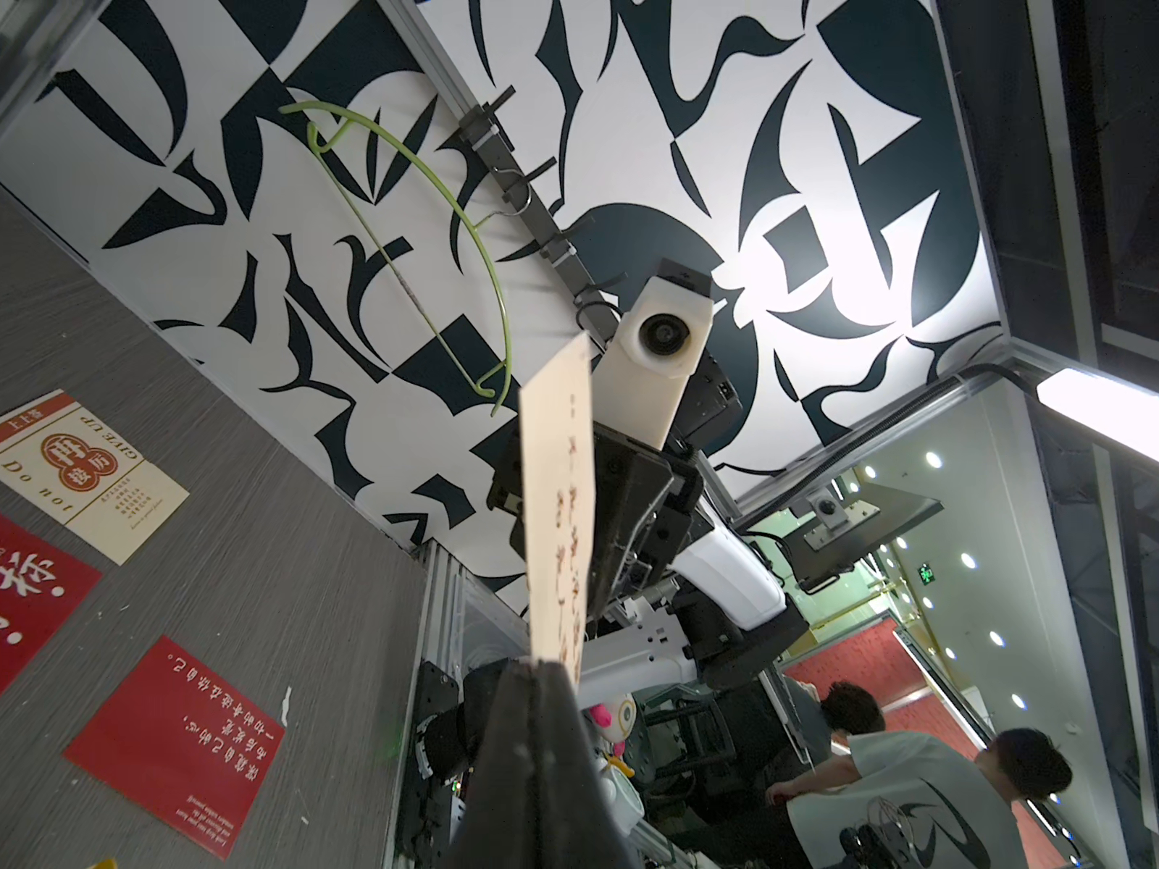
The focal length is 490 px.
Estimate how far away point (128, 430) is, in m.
0.497
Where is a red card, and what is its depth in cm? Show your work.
Location: (176, 740)
Endpoints: (112, 695), (258, 790)
Span in the image = √((258 - 112)² + (790 - 695)²) = 174 px
Real span ≈ 14.0 cm
Depth = focal length · real span / span in the image = 490 · 14.0 / 174 = 39.4 cm
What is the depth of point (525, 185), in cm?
59.2
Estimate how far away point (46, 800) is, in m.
0.314
